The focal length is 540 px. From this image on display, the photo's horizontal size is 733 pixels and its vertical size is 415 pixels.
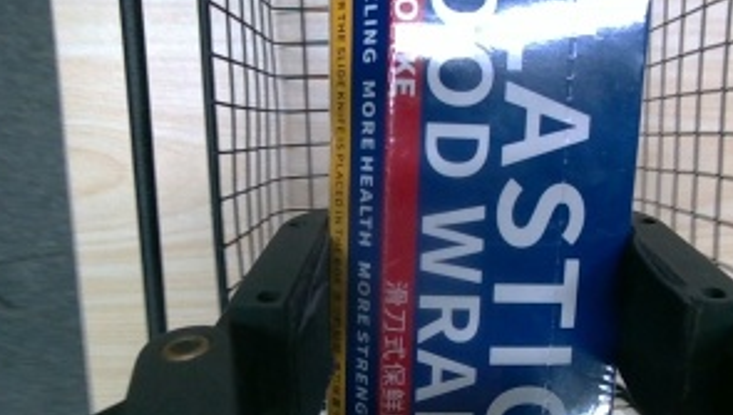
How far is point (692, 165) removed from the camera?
0.709 feet

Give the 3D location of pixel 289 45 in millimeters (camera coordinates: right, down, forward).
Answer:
(-29, -63, 214)

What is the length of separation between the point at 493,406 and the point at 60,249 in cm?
95.3

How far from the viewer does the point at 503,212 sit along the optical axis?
0.08m

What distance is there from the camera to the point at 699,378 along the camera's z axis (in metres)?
0.06

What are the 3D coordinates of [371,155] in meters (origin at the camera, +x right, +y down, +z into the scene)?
(0.001, -0.008, 0.083)

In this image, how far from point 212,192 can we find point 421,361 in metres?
0.09

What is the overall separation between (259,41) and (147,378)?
0.17 metres

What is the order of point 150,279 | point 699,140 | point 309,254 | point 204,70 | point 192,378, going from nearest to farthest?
point 192,378 < point 309,254 < point 150,279 < point 204,70 < point 699,140

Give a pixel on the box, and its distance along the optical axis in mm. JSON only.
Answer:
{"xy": [495, 212], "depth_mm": 82}

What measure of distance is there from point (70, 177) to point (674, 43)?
9.88 inches

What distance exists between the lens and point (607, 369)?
8.3 cm

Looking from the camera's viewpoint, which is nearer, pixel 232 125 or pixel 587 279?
pixel 587 279

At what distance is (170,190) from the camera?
227mm

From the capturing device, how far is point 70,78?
223 mm

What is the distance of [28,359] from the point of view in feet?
3.03

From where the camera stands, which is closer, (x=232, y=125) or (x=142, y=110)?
(x=142, y=110)

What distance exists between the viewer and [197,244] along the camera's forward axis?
23.0 cm
